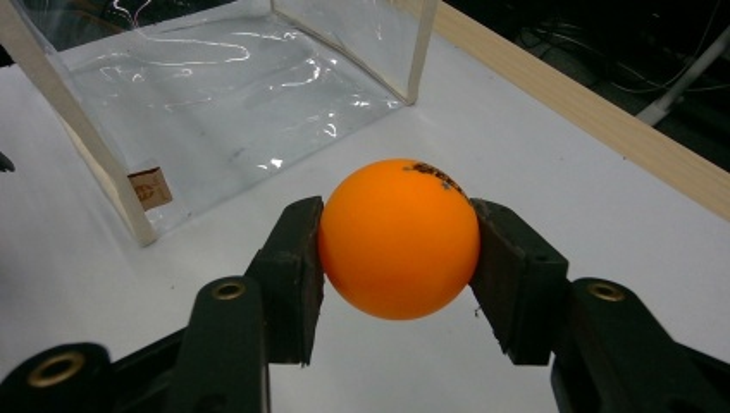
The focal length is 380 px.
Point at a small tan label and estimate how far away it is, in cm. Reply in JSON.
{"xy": [148, 188], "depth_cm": 21.5}
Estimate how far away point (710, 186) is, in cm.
34.8
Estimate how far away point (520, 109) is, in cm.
35.4
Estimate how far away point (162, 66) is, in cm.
34.3
